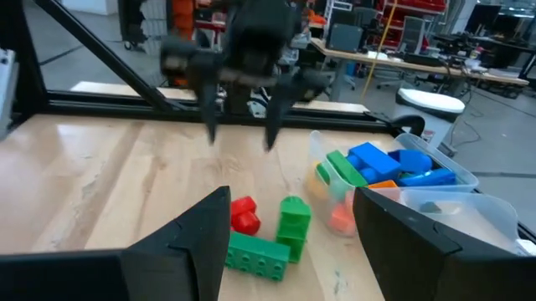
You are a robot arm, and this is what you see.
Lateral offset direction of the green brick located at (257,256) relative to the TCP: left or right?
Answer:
left
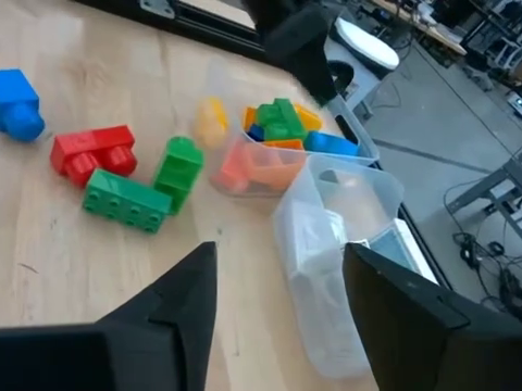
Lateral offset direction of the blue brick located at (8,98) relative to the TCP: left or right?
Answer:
left
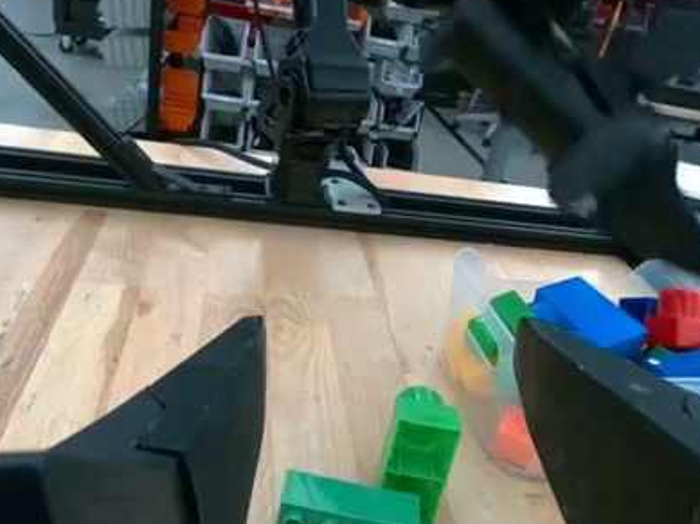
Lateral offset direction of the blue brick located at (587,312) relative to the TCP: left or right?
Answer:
right
